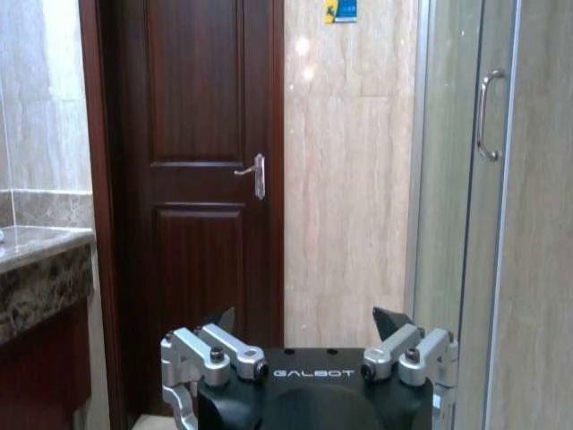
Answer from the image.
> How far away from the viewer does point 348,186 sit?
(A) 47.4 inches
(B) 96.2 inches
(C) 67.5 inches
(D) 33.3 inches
(A) 47.4 inches
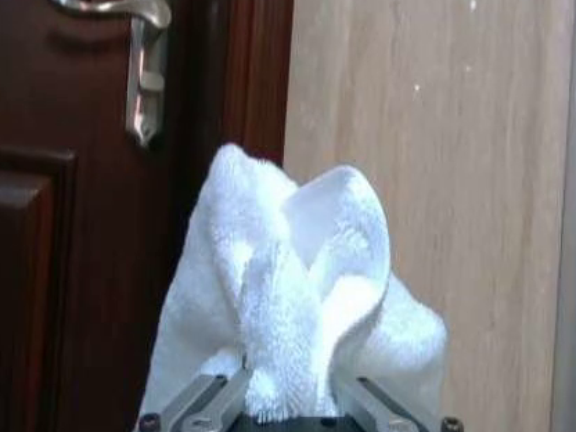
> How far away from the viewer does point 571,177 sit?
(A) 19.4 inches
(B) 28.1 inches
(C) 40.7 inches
(B) 28.1 inches
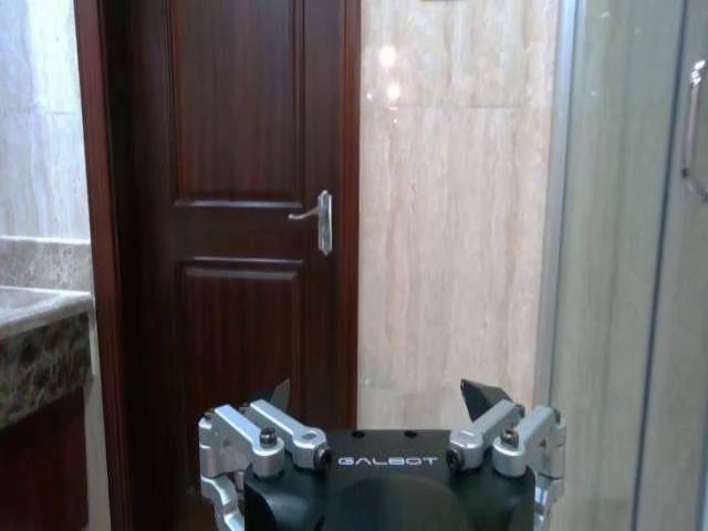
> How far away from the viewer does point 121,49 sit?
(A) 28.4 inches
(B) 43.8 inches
(B) 43.8 inches
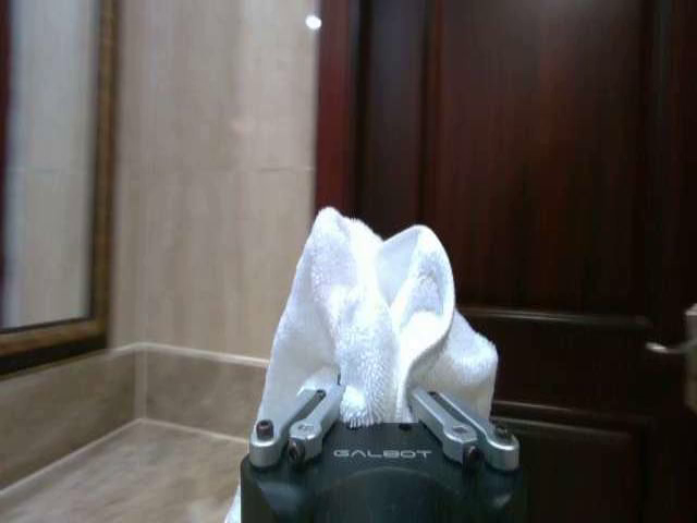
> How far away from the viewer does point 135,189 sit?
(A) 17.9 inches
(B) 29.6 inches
(B) 29.6 inches
